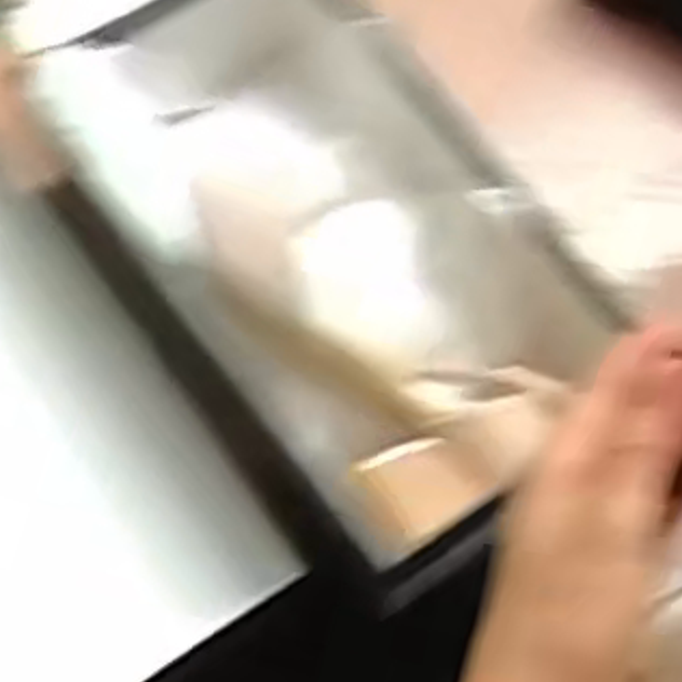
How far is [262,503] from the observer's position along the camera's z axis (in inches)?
22.57

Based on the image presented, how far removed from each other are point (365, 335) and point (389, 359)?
18 millimetres

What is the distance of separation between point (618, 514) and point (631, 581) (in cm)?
2.1

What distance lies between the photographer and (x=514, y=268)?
24.84 inches

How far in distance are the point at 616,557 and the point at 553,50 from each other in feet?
1.302

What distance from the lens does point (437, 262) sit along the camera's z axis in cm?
62.6

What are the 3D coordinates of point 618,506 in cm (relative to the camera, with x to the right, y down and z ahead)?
(8.5, 5.1, 37.8)

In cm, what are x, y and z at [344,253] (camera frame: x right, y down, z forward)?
(0.2, -4.1, 60.1)

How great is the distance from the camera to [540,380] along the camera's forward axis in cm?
56.3

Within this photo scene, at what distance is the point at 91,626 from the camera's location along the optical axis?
540mm

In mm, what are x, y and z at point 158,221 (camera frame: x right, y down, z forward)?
(-80, -52, 555)

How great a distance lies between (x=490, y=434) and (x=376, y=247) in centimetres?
11.7

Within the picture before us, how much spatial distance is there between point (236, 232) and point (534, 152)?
0.603 feet

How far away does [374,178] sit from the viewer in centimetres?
63.7

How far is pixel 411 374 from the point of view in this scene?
59.8 cm

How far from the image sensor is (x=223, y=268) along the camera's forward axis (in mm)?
560

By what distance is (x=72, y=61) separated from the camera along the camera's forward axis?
59.3 centimetres
